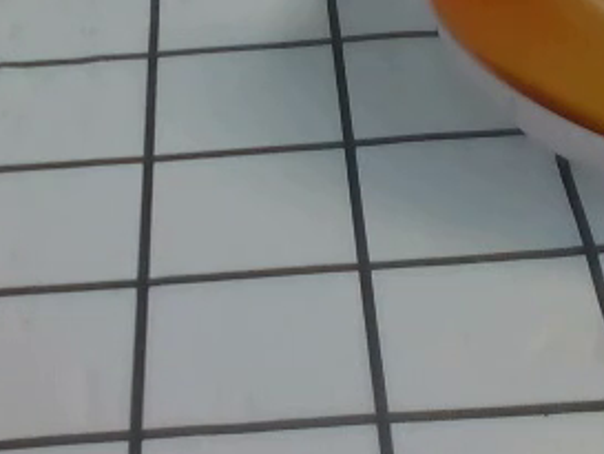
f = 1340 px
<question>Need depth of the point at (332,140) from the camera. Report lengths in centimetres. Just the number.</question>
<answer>31.1</answer>
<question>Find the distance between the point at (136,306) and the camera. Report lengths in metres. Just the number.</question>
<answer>0.280</answer>
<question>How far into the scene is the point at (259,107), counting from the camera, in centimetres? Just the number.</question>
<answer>32.1</answer>
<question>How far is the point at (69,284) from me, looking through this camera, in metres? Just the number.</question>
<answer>0.285</answer>
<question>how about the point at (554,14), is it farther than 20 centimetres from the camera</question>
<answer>Yep.</answer>
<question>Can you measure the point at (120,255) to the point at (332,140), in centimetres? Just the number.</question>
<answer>5.7</answer>
